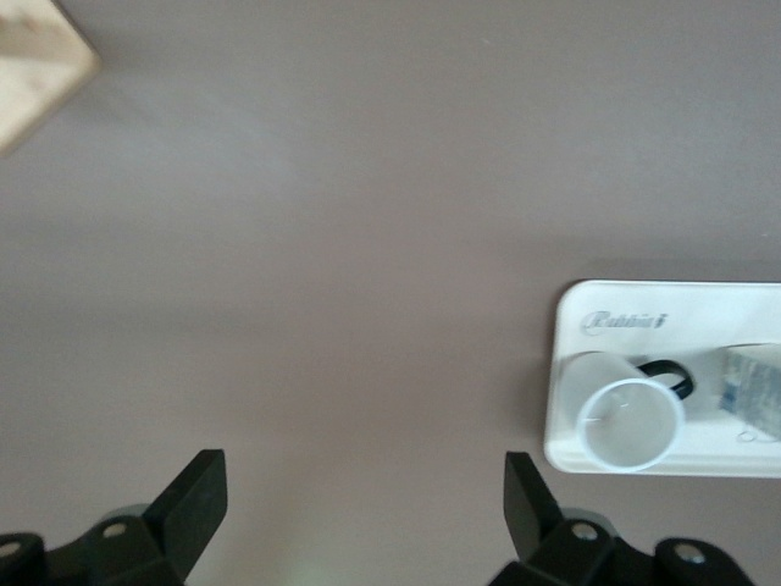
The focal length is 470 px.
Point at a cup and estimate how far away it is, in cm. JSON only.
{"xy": [625, 415], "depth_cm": 51.3}
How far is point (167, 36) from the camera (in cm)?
45.1
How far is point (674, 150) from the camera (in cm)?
46.1
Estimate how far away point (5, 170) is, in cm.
48.4
